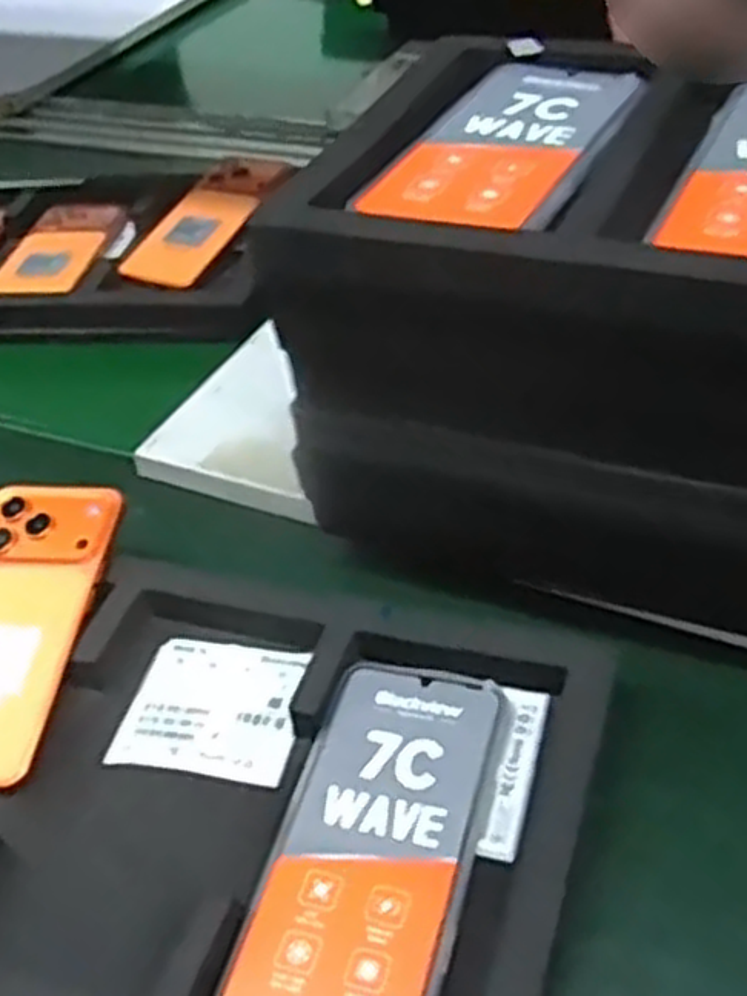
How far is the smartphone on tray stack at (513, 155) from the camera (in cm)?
46.6
